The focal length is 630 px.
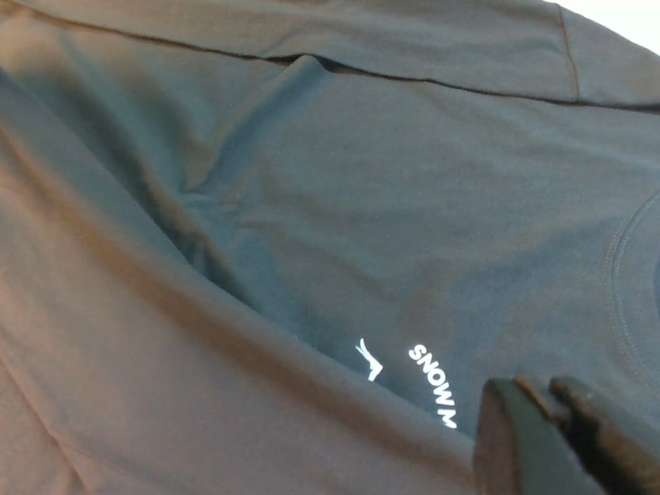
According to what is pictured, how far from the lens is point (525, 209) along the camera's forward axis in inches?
15.35

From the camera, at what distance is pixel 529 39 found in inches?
17.85

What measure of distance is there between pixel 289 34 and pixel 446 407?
292 mm

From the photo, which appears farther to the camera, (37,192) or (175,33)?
(175,33)

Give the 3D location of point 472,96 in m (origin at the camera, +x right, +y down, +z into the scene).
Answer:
(0.096, -0.103, 0.437)

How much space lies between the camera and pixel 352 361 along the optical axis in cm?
35.0

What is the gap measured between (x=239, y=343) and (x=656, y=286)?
23.2cm

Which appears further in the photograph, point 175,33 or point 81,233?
point 175,33

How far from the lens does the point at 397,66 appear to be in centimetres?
45.2

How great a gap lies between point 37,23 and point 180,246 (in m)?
0.256

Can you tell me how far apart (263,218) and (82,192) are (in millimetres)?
110

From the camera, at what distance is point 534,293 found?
0.363 meters

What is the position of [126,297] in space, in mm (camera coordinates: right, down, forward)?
(-119, 29, 363)

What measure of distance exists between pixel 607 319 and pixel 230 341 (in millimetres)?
206

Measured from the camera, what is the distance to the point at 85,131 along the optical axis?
1.468 ft

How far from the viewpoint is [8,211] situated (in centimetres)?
37.4

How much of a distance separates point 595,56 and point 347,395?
0.290 metres

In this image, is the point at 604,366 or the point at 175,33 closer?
the point at 604,366

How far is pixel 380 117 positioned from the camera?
43.5cm

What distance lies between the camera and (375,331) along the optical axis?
0.359 meters

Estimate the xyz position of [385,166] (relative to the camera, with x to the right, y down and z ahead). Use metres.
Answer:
(0.036, -0.053, 0.415)
